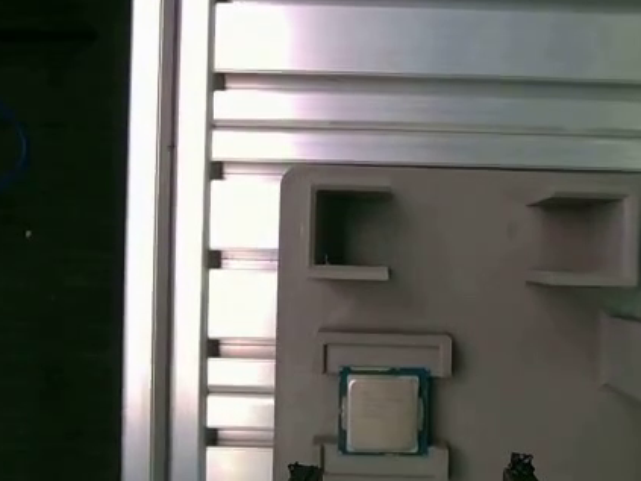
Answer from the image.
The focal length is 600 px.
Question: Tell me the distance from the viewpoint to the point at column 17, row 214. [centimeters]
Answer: Its depth is about 119.2 cm.

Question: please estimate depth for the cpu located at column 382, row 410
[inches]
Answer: Depth: 9.7 in.

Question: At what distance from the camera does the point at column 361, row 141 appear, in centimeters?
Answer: Roughly 27.2 cm.

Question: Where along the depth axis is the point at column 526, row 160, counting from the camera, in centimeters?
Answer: It's about 26.5 cm away.

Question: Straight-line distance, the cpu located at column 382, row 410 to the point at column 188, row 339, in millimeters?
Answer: Somewhere around 94 mm.

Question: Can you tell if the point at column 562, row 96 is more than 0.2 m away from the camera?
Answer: Yes

